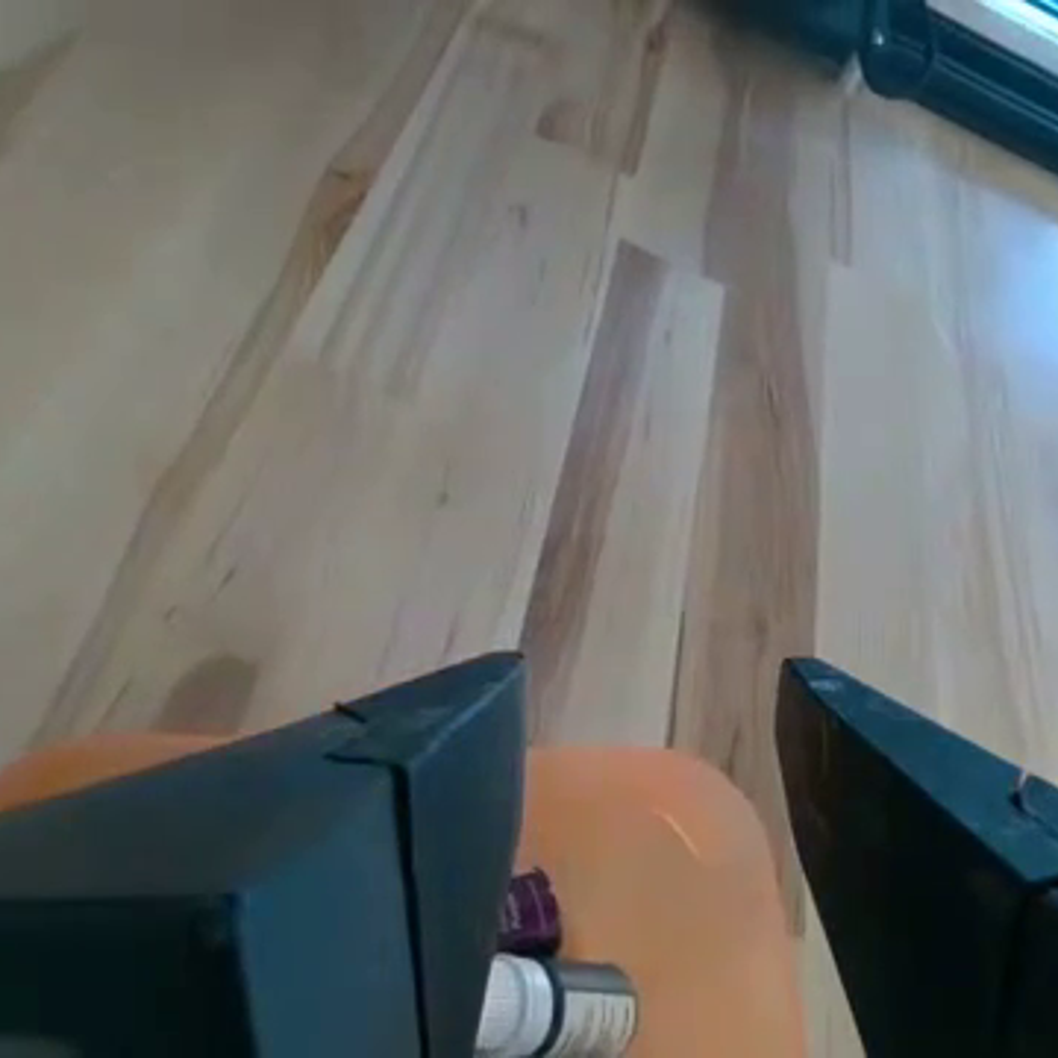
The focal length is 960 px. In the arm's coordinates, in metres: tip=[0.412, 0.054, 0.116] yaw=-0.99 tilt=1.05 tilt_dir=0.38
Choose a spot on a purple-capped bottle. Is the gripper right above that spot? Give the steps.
Purple-capped bottle: pixel (533, 900)
Spot straight below the gripper: (433, 947)
Gap right in the picture ≈ 0.017 m
Gap up in the picture ≈ 0.007 m
Picture right, in the arm's axes = (cos(yaw), sin(yaw)) = (cos(-0.99), sin(-0.99)) = (0.549, -0.836)
Picture up, in the arm's axes = (-sin(yaw), cos(yaw)) = (0.836, 0.549)
Move = gap right · picture right + gap up · picture up = 0.017 · (0.549, -0.836) + 0.007 · (0.836, 0.549) = (0.015, -0.010) m
Target = tip + move = (0.412, 0.054) + (0.015, -0.010) = (0.427, 0.044) m
Distance to move = √(0.015² + (-0.010)²) = 0.018 m
Lined up (within 0.02 m)? 0.018 < 0.02, so yes
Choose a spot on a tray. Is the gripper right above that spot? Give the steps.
Tray: pixel (615, 800)
Spot straight below the gripper: (433, 947)
Gap right in the picture ≈ 0.025 m
Gap up in the picture ≈ 0.020 m
Picture right, in the arm's axes = (cos(yaw), sin(yaw)) = (cos(-0.99), sin(-0.99)) = (0.549, -0.836)
Picture up, in the arm's axes = (-sin(yaw), cos(yaw)) = (0.836, 0.549)
Move = gap right · picture right + gap up · picture up = 0.025 · (0.549, -0.836) + 0.020 · (0.836, 0.549) = (0.030, -0.010) m
Target = tip + move = (0.412, 0.054) + (0.030, -0.010) = (0.442, 0.044) m
Distance to move = √(0.030² + (-0.010)²) = 0.032 m
Lined up (within 0.02 m)? 0.032 ≥ 0.02, so no
